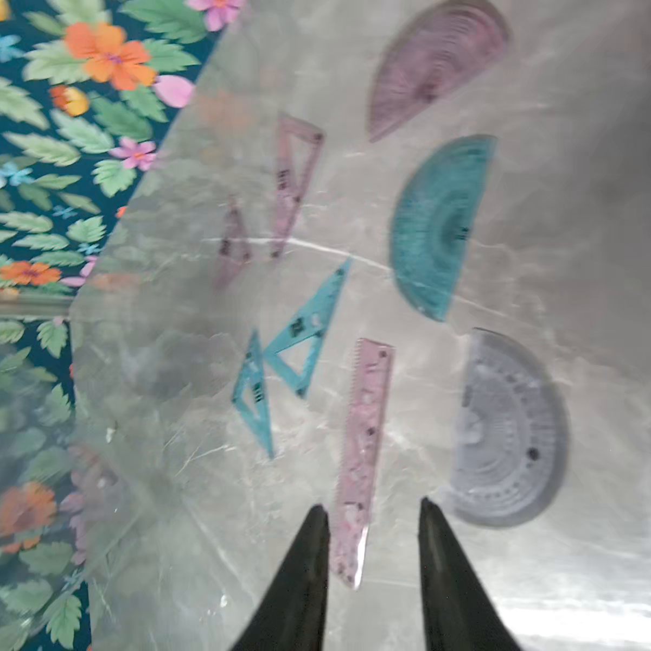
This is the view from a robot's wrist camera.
> how far do I still have to push forward to be even with the translucent pink straight plastic ruler at pixel (352,514)
4.4 inches
> lateral offset of the translucent pink straight plastic ruler at pixel (352,514) from the gripper fingers?
0.3 inches to the left
